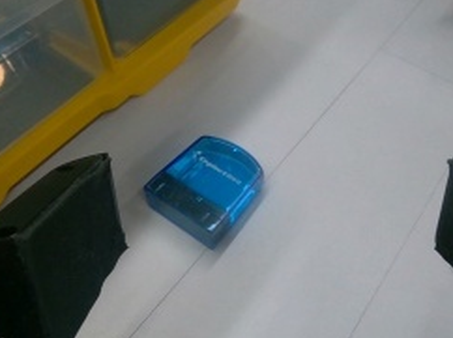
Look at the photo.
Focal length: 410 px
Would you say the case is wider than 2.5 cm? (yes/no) Yes.
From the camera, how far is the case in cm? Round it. 23 cm.
